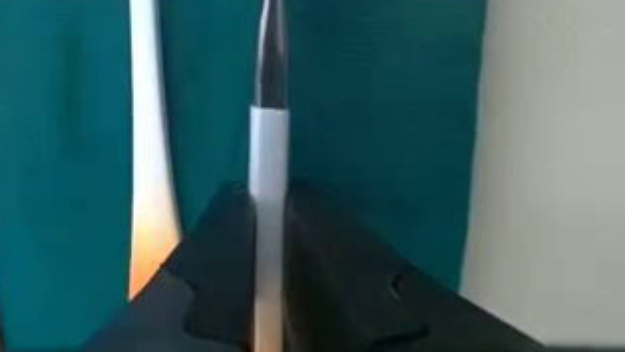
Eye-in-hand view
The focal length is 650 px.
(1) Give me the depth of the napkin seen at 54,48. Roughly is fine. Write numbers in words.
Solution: Eleven centimetres
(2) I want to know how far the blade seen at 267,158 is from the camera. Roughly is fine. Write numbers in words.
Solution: Ten centimetres
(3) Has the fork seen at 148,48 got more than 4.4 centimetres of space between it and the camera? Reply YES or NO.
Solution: YES
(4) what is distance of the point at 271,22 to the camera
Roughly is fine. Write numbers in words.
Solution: Ten centimetres
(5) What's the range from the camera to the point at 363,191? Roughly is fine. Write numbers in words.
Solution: Eleven centimetres
